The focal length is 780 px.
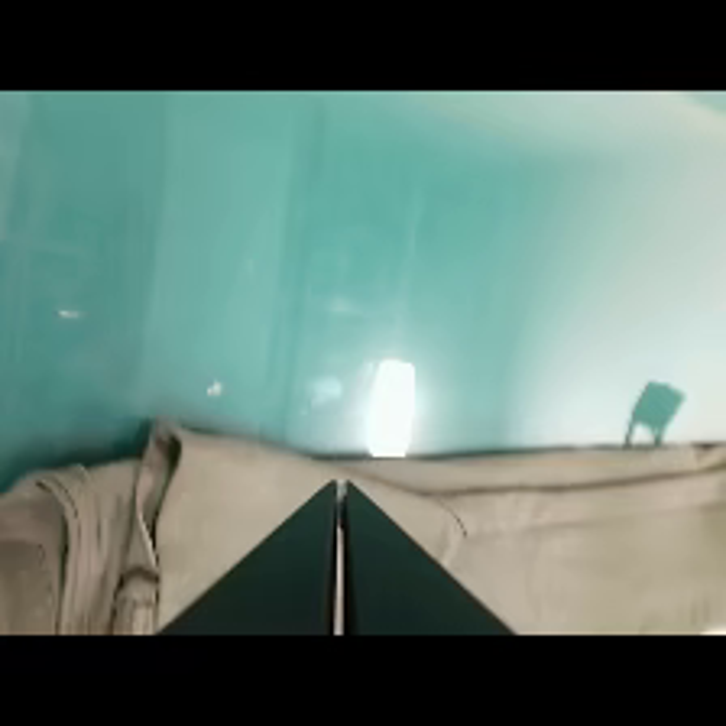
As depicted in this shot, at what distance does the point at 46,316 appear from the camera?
0.324 m

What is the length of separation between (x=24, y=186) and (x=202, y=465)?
0.140 meters

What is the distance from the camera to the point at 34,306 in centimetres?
32.1

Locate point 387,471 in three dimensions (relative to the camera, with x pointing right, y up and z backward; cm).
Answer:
(2.7, -5.2, -42.3)

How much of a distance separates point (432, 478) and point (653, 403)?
0.214 metres

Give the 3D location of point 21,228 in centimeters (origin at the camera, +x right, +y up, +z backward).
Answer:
(-12.9, 6.0, -31.5)

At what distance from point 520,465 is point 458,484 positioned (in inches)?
2.00

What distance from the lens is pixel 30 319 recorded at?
320 millimetres

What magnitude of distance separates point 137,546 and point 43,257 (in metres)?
0.127

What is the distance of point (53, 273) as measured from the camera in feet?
1.064

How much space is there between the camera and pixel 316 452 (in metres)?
0.409

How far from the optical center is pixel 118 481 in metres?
0.334

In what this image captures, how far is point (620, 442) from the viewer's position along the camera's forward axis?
0.542 m

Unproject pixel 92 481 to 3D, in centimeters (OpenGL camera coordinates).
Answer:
(-10.3, -4.4, -32.6)

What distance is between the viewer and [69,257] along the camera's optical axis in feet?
1.076

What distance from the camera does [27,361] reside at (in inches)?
12.63
